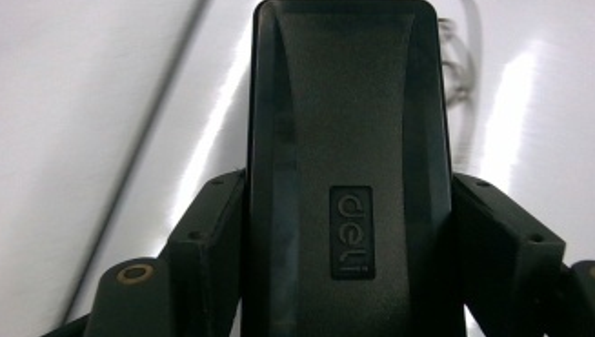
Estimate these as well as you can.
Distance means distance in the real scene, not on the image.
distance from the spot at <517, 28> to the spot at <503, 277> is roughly 4.2 inches
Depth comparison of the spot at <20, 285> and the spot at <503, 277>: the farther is the spot at <20, 285>.
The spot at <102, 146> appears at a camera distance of 5.4 inches.
